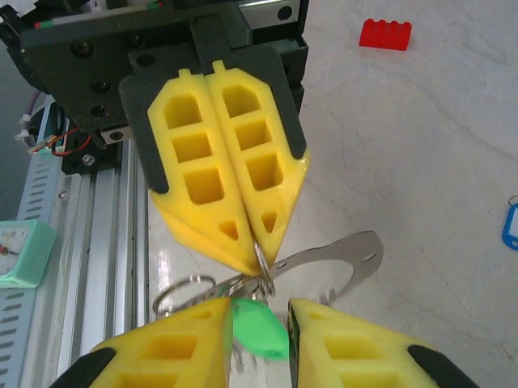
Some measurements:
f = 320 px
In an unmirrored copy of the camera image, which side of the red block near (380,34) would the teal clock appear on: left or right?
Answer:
Left.
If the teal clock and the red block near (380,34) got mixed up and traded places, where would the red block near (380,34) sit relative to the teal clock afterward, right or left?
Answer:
Left.
